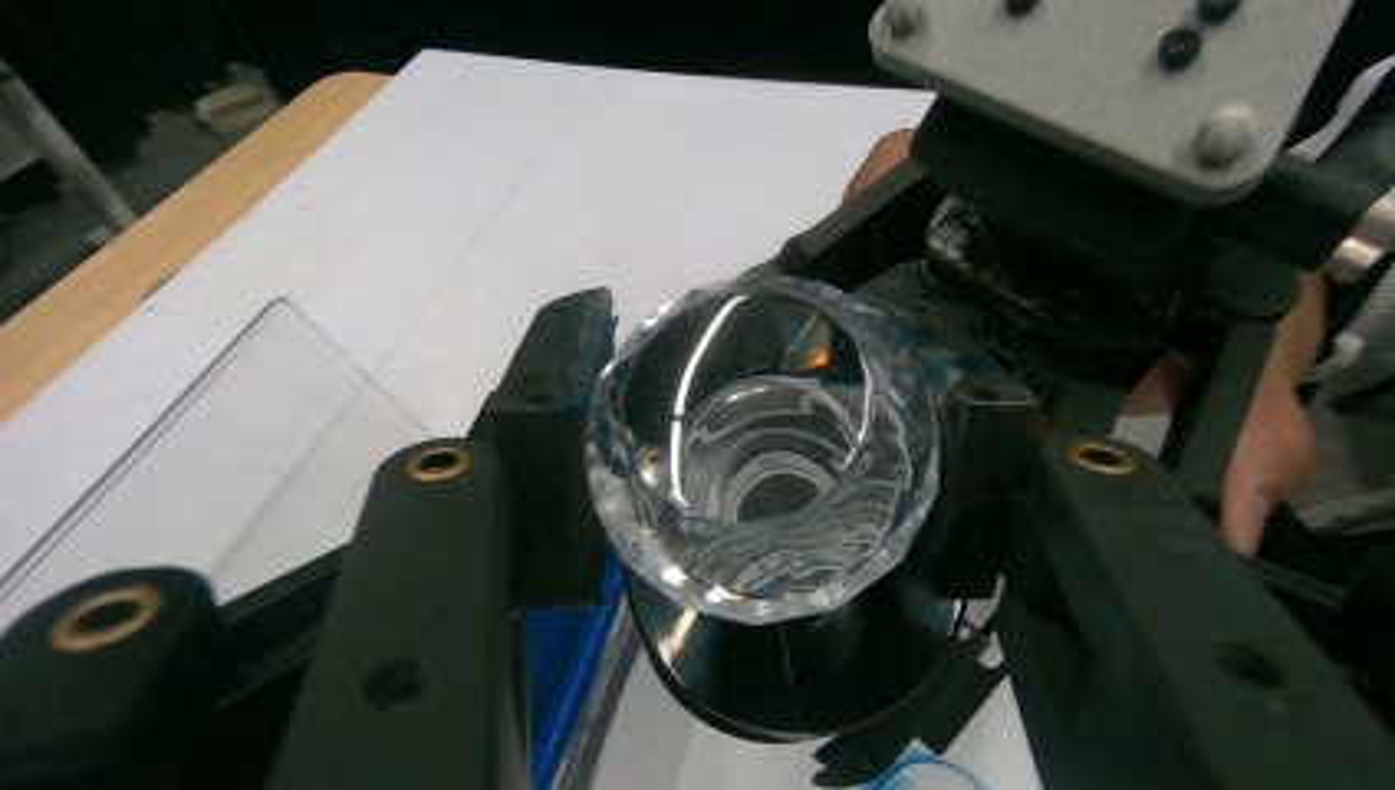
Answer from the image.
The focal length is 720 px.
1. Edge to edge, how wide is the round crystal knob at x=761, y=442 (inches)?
1.6in
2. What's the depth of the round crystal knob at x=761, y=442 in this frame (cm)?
8.7cm
